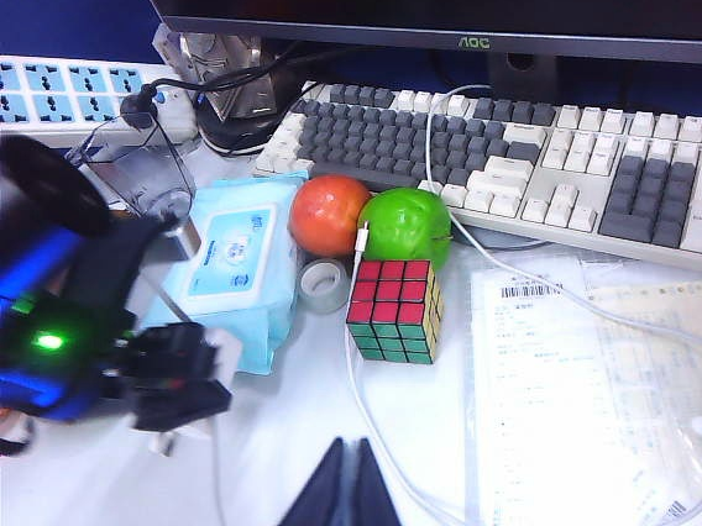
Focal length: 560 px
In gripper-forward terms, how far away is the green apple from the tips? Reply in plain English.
Roughly 31.6 centimeters.

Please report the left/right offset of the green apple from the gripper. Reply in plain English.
Approximately 0.5 centimeters to the right.

